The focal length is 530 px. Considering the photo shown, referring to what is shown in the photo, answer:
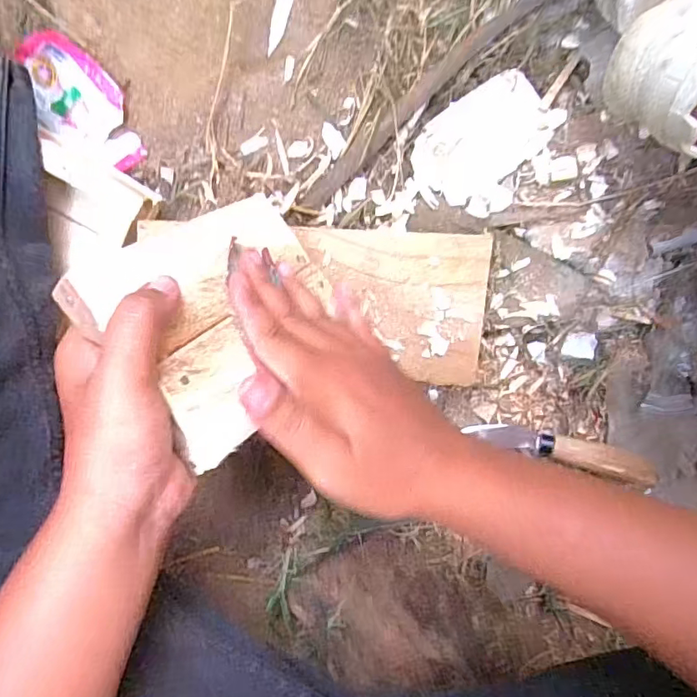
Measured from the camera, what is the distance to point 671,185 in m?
0.446

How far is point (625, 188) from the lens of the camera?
17.47 inches

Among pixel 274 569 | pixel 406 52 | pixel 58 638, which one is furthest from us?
pixel 274 569

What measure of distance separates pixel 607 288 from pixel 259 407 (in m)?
0.355

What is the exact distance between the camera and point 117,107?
413 mm

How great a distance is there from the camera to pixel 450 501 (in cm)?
26.4

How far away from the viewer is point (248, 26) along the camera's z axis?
400 mm

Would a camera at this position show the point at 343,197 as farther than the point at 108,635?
Yes

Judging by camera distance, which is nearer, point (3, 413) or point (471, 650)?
point (3, 413)

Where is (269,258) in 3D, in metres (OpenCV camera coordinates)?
(-0.050, -0.057, 0.338)

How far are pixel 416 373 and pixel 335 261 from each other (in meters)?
0.107

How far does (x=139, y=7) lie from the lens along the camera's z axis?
388 mm

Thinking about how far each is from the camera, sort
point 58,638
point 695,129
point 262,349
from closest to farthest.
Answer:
point 58,638 → point 262,349 → point 695,129

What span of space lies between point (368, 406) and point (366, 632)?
1.094 feet

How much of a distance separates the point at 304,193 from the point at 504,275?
0.185 meters

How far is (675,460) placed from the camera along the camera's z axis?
47.8 centimetres

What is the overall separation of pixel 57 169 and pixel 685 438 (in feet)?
1.832

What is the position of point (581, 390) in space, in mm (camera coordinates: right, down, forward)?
(214, 39, 489)

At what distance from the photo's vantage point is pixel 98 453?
0.804ft

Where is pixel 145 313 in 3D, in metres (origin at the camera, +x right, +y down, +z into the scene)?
(-0.096, -0.017, 0.252)

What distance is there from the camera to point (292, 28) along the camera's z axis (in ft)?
1.339

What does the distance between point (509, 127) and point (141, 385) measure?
355 millimetres

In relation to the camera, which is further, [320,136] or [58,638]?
[320,136]
